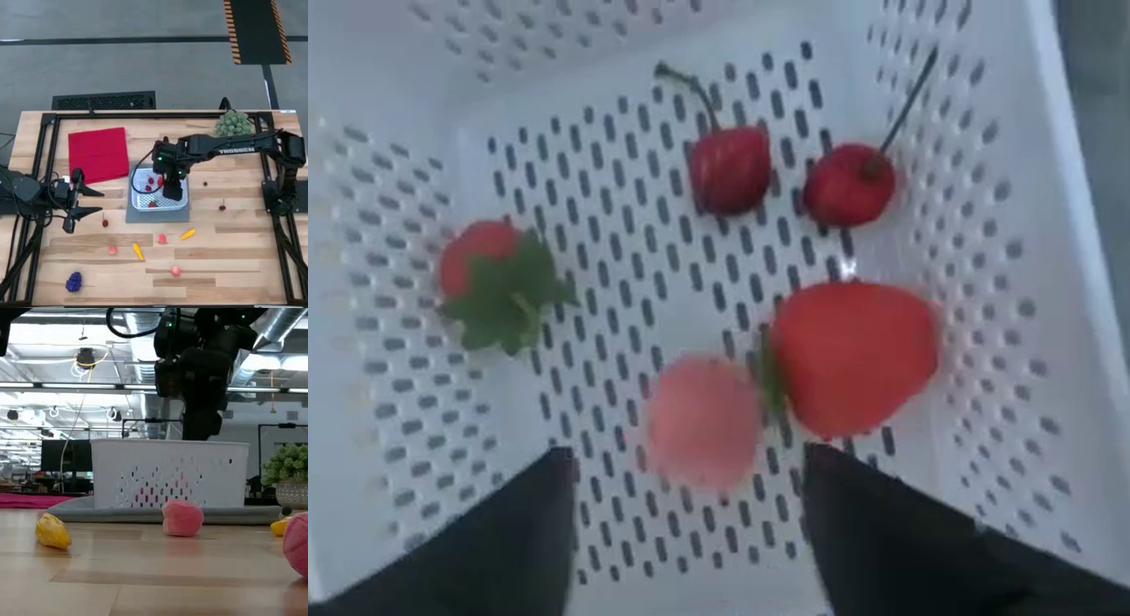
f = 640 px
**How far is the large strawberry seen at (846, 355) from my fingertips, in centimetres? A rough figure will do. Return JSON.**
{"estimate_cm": 6}

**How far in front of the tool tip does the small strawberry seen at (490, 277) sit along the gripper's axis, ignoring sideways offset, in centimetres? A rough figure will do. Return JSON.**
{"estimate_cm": 8}

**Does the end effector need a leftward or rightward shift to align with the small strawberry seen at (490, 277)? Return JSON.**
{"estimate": "left"}

